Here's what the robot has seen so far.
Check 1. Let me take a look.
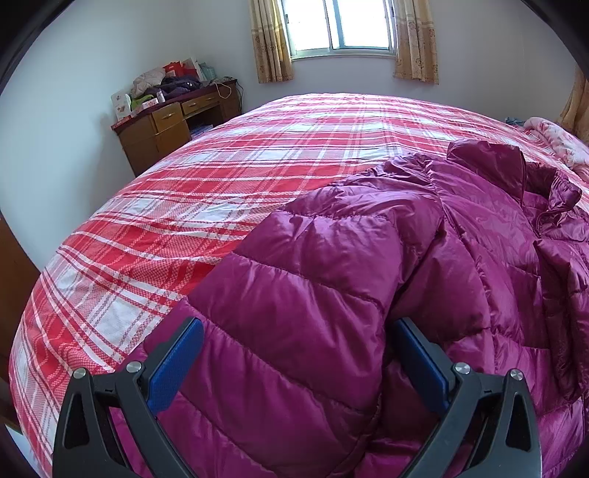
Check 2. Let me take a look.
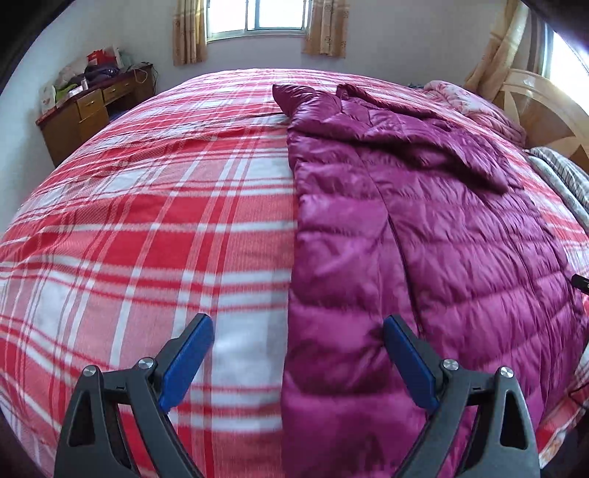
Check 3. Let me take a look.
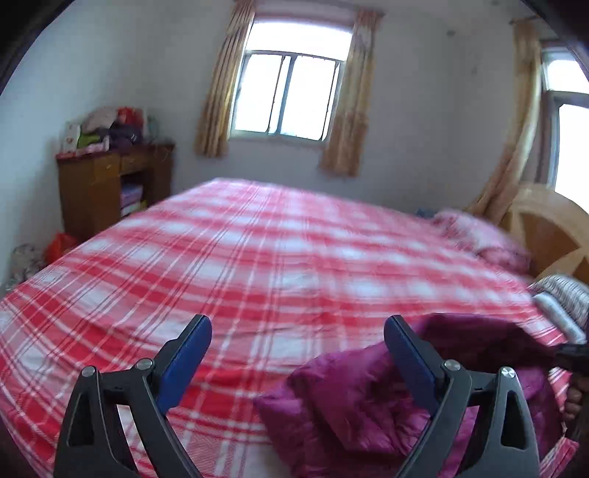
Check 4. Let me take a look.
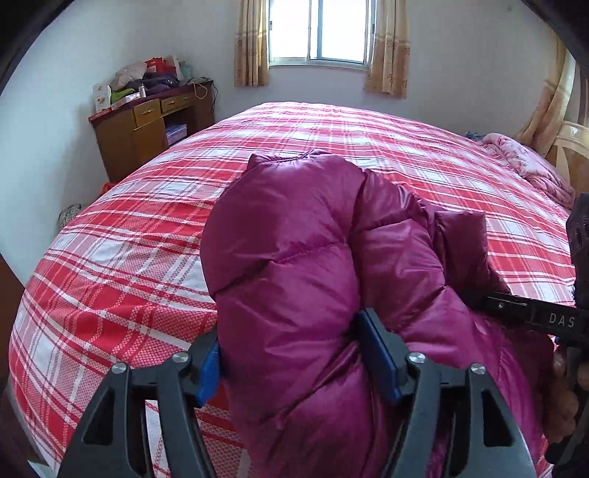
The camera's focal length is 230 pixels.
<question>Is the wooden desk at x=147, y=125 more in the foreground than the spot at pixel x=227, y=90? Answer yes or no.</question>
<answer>Yes.</answer>
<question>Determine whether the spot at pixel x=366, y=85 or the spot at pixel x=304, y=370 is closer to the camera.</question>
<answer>The spot at pixel x=304, y=370.</answer>
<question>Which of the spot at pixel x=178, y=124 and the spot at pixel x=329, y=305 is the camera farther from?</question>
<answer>The spot at pixel x=178, y=124.</answer>
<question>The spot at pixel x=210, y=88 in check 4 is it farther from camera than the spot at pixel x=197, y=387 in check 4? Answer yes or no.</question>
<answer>Yes.</answer>
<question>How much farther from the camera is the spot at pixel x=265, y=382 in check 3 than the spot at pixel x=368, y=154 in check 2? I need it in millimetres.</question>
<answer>53 mm.</answer>
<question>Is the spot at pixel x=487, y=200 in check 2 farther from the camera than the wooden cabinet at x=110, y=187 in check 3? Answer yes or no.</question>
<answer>No.</answer>
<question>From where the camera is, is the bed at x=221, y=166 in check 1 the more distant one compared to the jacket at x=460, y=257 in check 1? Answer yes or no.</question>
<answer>Yes.</answer>
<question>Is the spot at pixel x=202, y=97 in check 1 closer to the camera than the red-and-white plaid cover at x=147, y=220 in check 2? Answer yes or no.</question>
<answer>No.</answer>
